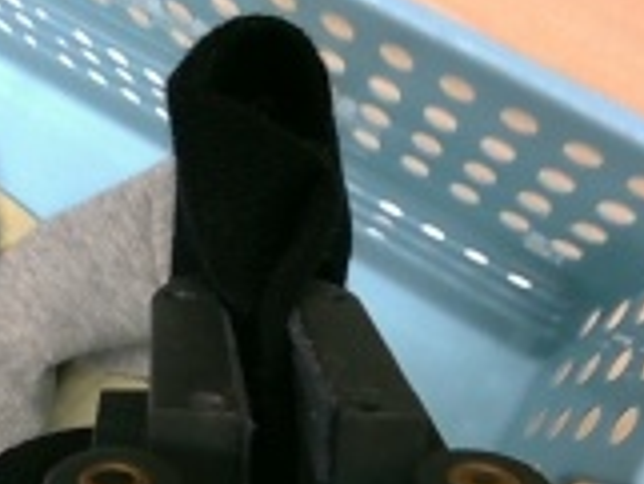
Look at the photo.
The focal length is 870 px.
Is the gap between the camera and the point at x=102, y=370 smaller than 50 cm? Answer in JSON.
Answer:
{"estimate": true}
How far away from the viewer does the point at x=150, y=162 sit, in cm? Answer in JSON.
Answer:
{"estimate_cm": 26.1}
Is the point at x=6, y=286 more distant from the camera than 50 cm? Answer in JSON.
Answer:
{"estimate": false}
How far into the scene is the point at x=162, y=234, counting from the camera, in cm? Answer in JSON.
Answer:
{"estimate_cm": 23.8}
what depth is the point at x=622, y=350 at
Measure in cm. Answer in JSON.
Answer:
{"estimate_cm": 21.0}
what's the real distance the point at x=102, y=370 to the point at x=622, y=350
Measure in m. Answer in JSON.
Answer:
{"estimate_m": 0.131}
